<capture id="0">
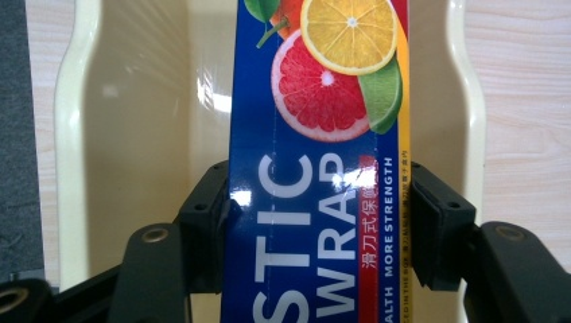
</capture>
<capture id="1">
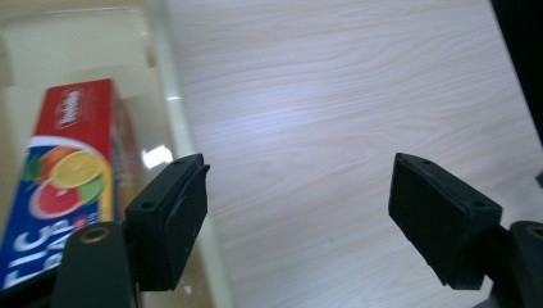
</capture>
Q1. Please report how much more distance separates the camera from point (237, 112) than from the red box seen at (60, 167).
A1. Around 0.150m, I think.

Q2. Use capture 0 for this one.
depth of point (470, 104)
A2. Roughly 0.126m.

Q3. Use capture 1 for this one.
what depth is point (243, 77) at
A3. Estimated at 0.329m.

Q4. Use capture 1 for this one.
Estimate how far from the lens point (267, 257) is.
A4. Point (267, 257) sits about 0.308m away.

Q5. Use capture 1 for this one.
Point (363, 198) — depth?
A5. 0.346m or so.

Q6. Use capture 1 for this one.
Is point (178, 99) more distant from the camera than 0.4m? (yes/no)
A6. No.

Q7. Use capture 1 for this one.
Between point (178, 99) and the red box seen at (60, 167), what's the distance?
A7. I get 0.155m.

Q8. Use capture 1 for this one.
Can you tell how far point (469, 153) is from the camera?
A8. It's 0.398m away.

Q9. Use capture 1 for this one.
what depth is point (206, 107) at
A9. 0.313m, roughly.

